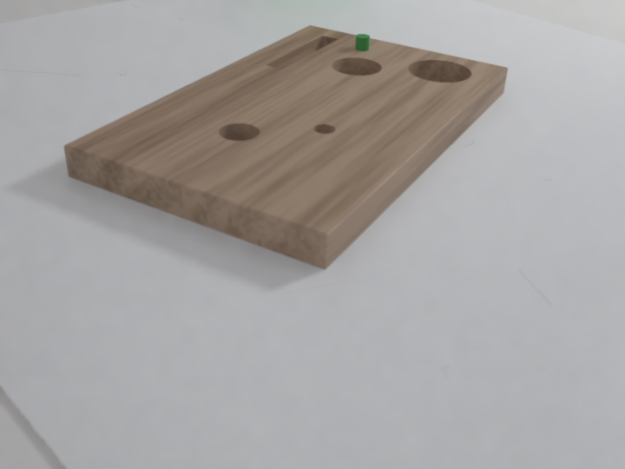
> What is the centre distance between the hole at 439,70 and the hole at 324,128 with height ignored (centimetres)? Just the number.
8.0
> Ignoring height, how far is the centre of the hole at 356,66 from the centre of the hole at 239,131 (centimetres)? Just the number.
8.3
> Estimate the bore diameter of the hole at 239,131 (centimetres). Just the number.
1.4
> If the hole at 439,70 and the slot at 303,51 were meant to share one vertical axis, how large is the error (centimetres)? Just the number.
6.1
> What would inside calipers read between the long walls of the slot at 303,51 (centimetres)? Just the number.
0.9
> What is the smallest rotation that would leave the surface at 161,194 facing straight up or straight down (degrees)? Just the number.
90
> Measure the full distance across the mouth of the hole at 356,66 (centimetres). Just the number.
2.2
